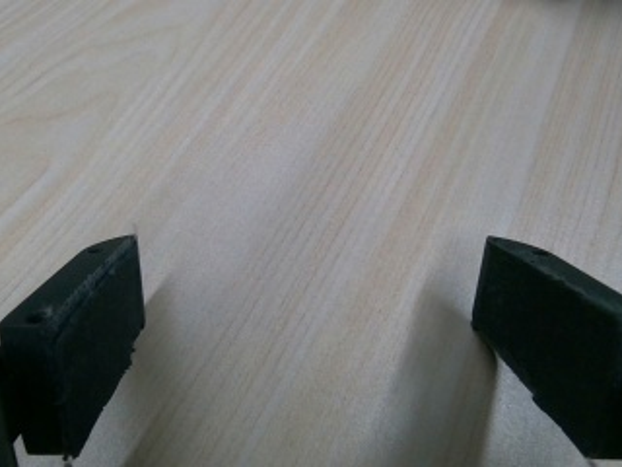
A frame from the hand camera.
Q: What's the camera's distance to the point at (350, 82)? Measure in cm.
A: 14.3
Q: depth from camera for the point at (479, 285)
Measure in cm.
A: 9.4
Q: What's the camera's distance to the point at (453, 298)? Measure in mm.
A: 109
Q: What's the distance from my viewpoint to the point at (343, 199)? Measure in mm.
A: 121
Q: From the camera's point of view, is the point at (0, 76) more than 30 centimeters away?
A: no
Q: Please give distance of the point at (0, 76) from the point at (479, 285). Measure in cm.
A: 16.0
